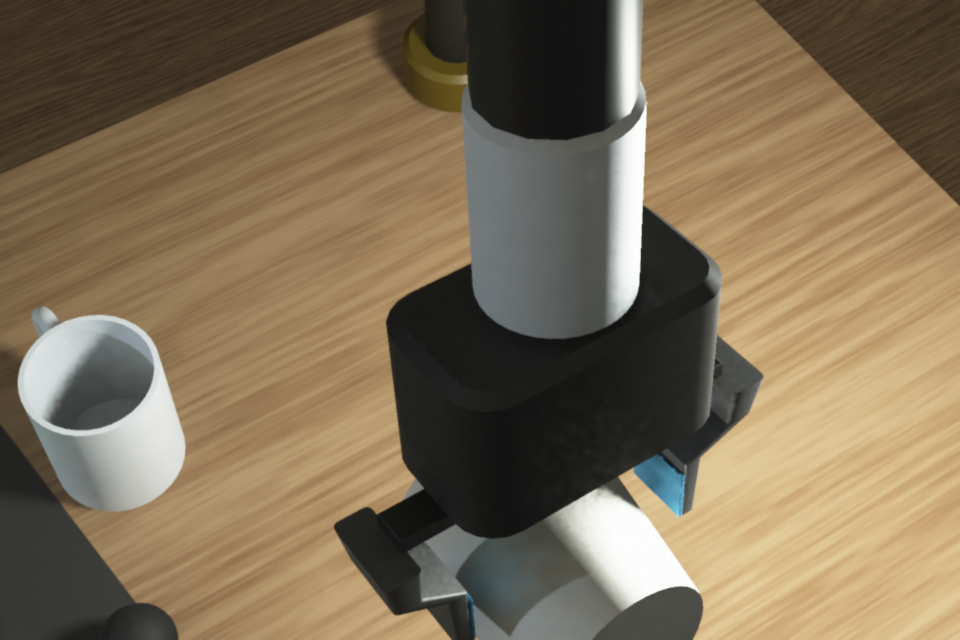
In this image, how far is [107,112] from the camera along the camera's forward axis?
7.007 feet

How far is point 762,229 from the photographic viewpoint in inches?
37.01

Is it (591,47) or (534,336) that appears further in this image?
(534,336)

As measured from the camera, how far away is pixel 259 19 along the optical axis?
2.238 metres

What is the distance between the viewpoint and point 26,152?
2094mm

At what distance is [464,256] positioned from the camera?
0.925 m

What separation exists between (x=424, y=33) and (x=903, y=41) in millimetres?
1440

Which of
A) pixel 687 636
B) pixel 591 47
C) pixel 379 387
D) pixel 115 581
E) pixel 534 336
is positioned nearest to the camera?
pixel 591 47

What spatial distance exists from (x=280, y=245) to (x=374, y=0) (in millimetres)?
1405

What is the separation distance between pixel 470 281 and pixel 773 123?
62.2 cm

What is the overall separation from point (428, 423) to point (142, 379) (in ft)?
1.544

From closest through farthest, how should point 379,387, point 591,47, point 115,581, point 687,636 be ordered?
1. point 591,47
2. point 687,636
3. point 115,581
4. point 379,387

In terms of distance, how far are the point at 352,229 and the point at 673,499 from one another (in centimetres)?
48.1

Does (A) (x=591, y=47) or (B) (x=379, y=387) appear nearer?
(A) (x=591, y=47)

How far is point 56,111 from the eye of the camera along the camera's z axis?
7.005ft

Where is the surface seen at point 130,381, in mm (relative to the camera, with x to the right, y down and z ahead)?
(-196, 35, 845)

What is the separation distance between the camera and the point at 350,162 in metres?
0.964

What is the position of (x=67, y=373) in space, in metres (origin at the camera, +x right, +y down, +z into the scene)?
(-0.225, 0.029, 0.820)

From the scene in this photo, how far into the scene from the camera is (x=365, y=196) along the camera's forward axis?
94.9cm

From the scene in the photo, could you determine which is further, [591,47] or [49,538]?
[49,538]

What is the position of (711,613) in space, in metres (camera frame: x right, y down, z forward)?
(0.123, 0.156, 0.802)

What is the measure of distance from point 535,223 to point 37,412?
0.506 meters

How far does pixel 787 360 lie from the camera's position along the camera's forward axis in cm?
88.8
